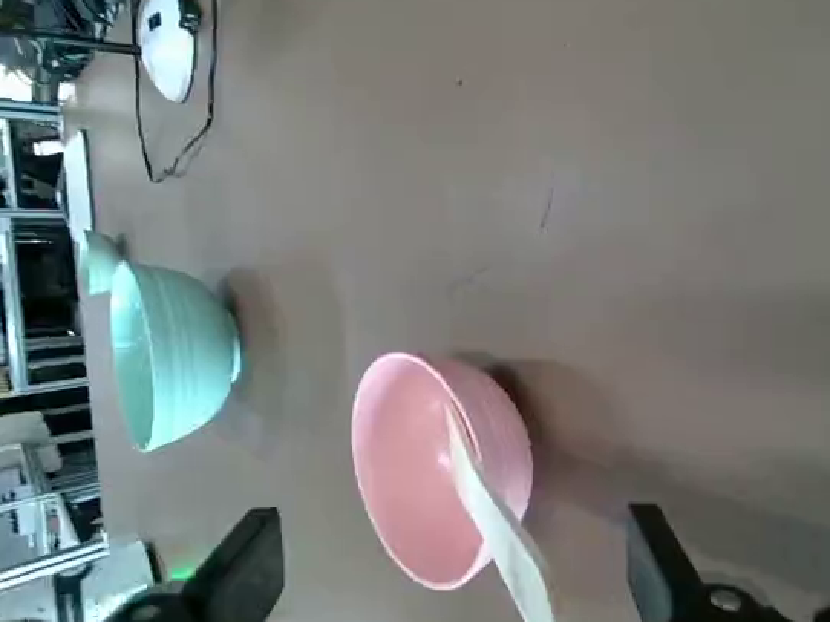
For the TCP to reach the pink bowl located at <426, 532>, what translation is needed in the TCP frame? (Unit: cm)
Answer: left by 2.8 / down by 9.3 / forward by 16.2
